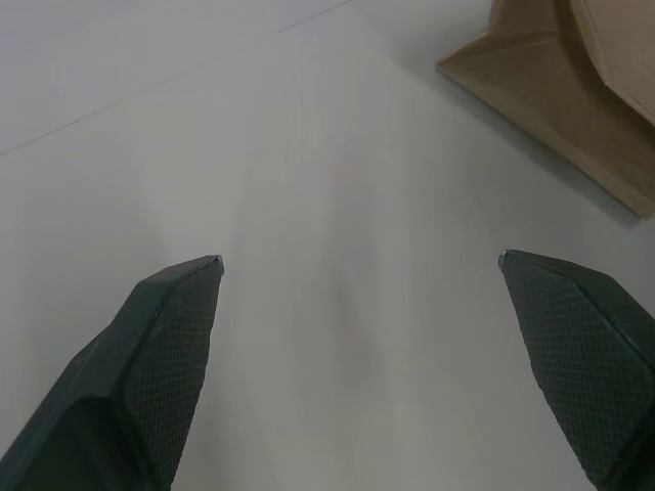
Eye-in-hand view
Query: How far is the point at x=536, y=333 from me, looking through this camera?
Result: 3.3 inches or so.
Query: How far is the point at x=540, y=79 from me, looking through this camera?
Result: 8.9 inches or so.
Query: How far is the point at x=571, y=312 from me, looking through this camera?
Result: 2.8 inches or so.
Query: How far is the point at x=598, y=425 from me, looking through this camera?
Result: 2.6 inches or so.
